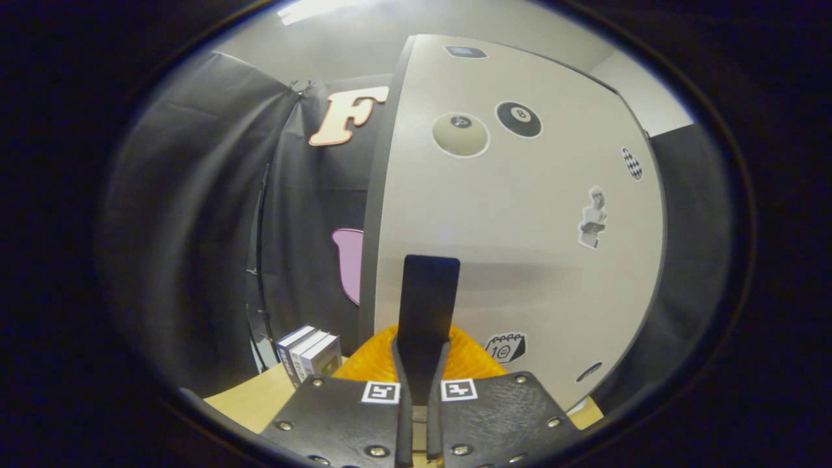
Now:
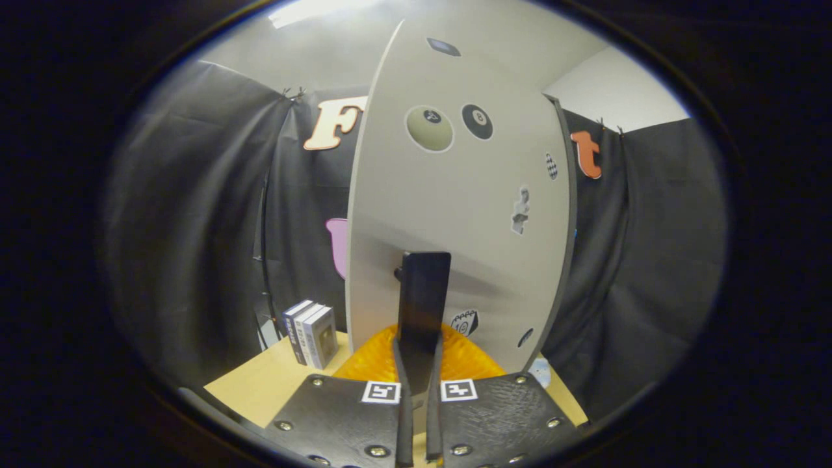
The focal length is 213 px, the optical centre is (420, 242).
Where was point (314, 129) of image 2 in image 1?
[322, 122]
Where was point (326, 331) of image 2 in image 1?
[330, 363]
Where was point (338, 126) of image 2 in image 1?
[350, 118]
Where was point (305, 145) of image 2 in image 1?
[311, 141]
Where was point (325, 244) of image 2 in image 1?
[332, 258]
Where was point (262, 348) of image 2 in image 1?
[259, 369]
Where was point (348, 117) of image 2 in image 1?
[361, 109]
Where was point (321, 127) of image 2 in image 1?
[330, 121]
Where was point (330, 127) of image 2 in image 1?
[341, 120]
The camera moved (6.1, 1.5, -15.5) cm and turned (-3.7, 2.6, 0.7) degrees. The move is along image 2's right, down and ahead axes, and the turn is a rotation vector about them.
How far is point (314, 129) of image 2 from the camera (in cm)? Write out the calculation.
Match in image 1: (322, 122)
Lens distortion: too large to triangulate
Depth ≈ 75.7 cm
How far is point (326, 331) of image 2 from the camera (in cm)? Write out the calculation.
Match in image 1: (330, 363)
Lens distortion: too large to triangulate
Depth ≈ 63.7 cm
